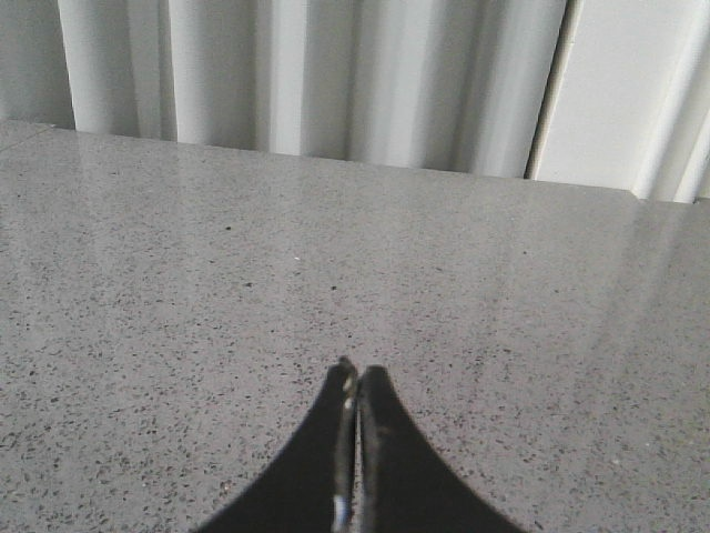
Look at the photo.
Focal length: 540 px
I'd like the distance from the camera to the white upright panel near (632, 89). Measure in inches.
22.6 in from the camera.
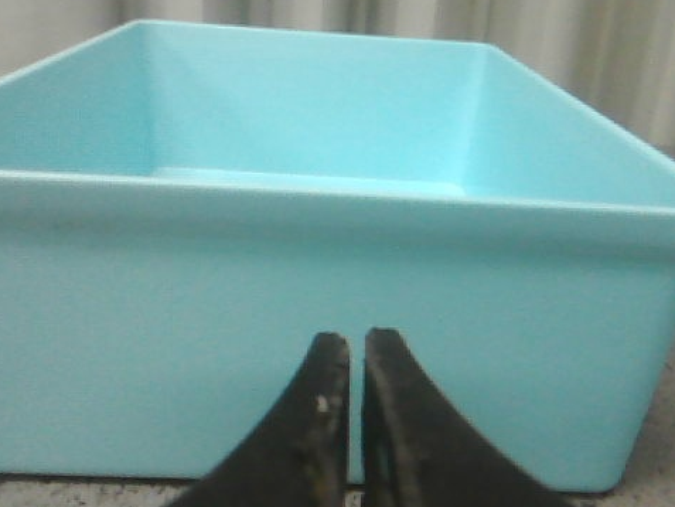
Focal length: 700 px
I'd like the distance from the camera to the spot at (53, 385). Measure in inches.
8.2 in from the camera.
